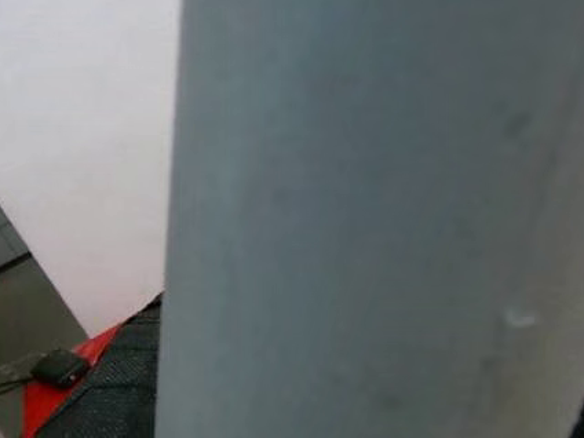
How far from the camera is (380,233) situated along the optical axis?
4.7 cm

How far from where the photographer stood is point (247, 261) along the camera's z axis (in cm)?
4.9

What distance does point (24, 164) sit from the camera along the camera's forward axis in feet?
2.986

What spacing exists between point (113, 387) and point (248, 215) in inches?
1.32

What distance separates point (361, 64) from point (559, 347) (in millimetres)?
34

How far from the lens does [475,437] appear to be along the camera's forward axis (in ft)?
0.183

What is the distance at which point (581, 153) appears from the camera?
1.82 inches

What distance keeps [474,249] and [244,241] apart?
0.065 ft

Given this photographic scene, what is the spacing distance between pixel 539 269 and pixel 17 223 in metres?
0.997

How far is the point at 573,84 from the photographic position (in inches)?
1.74

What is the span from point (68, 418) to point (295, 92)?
0.152 feet

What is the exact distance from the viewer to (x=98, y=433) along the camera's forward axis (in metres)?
0.061

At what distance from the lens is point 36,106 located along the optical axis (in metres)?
0.898

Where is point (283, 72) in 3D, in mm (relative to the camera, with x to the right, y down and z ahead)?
(-1, -11, 44)

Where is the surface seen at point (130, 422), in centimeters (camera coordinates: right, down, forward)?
(-1.9, 2.3, 6.3)

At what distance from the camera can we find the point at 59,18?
0.881 m

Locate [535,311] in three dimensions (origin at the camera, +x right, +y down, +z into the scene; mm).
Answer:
(22, 9, 51)
